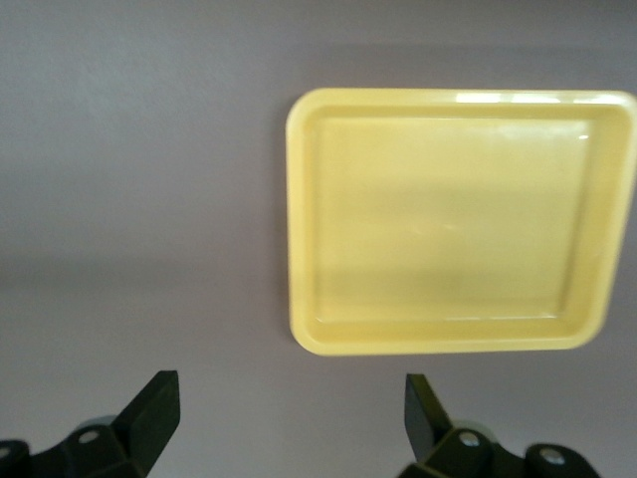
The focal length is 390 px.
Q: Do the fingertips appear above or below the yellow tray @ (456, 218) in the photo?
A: below
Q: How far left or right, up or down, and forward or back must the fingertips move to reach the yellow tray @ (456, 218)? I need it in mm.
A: 154 right / 55 up / 243 forward
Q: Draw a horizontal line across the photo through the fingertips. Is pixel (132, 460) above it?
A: no
